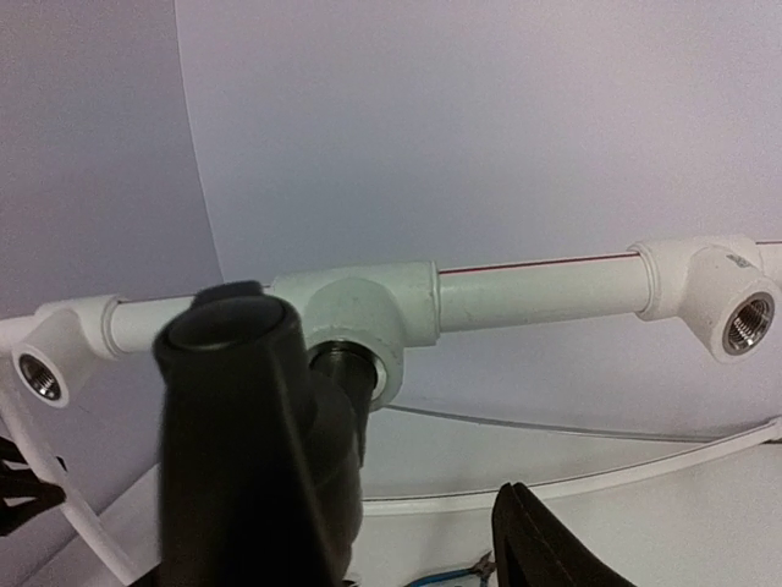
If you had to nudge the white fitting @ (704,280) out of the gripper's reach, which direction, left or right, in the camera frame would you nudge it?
Right
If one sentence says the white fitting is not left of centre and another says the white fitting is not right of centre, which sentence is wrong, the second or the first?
The second
